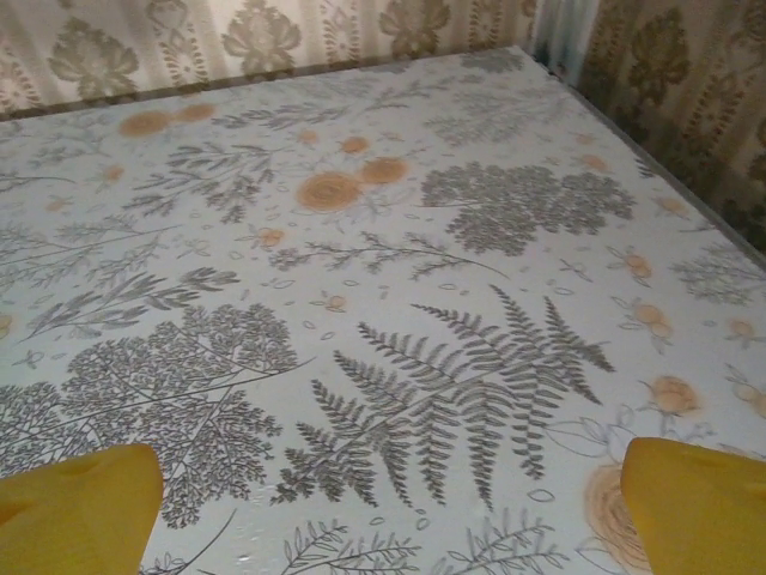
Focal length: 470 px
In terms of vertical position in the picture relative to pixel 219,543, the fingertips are further up.
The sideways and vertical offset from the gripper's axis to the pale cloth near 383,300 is 0.002 m to the left and 0.038 m down.
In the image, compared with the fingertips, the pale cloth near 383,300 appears higher.
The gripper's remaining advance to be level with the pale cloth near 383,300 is 0.149 m.
